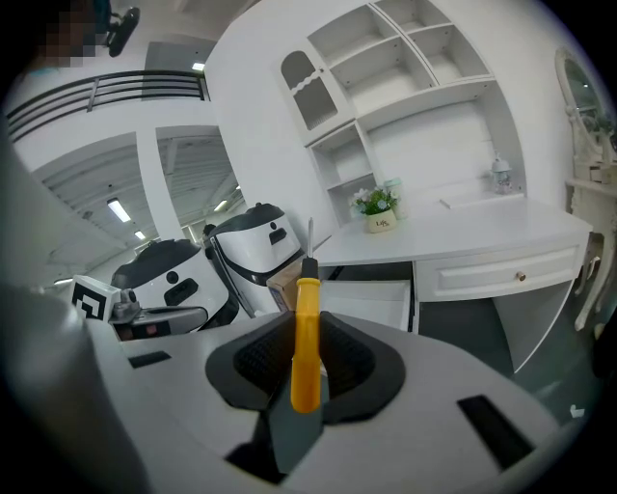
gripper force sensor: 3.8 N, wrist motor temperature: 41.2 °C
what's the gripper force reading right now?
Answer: the gripper force sensor reads 3.8 N.
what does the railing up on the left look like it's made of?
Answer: it looks like it's made of dark painted metal.
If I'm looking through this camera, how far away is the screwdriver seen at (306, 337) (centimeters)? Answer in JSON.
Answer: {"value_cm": 9.6}
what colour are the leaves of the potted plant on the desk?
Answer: the leaves are green.
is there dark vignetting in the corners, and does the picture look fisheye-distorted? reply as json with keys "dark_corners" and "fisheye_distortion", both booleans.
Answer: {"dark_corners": true, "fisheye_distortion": true}
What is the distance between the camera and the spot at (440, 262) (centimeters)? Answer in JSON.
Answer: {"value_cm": 29.2}
